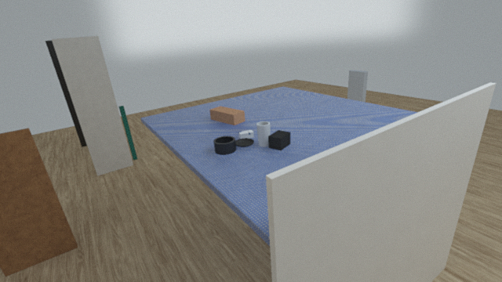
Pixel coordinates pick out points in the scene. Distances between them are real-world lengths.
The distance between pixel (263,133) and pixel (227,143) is 15.3 centimetres.
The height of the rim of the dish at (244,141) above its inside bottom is 1.2 centimetres.
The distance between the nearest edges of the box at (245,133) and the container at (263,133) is 7.5 centimetres.
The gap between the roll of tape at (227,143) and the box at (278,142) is 13.6 centimetres.
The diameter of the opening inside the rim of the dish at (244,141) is 7.7 centimetres.
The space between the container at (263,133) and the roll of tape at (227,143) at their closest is 9.6 centimetres.
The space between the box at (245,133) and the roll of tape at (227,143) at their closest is 7.6 centimetres.
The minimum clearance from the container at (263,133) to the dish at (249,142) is 2.0 centimetres.
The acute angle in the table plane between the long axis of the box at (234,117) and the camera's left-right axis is 43 degrees.
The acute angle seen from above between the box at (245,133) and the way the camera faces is 75 degrees.
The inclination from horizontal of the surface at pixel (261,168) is 0 degrees.
